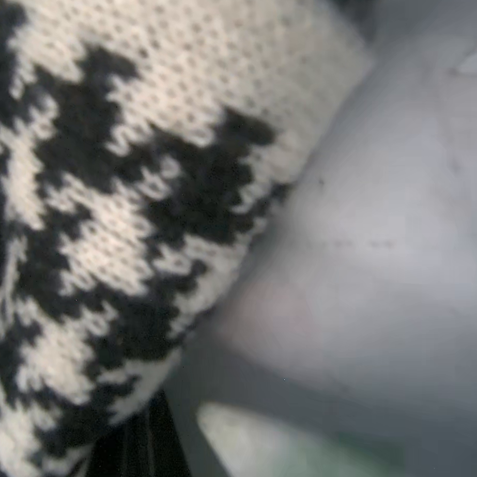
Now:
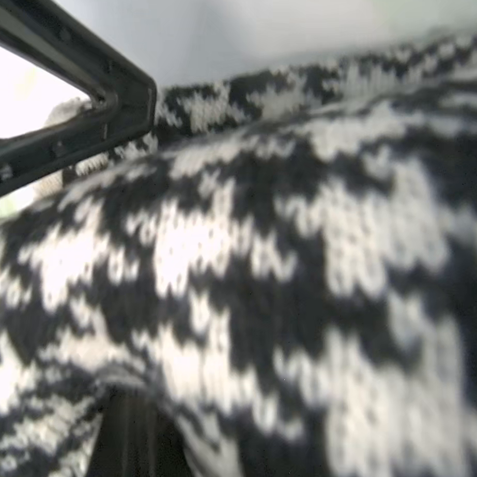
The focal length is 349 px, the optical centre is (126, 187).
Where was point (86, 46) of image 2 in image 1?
moved
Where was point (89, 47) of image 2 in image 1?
moved
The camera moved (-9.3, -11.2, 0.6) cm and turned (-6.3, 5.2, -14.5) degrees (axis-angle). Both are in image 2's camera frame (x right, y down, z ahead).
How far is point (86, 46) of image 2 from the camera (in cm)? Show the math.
Same point in image 1: it moved, so can't triangulate
Estimated depth ≈ 9.0 cm
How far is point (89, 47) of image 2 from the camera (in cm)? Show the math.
Same point in image 1: it moved, so can't triangulate
Estimated depth ≈ 9.0 cm
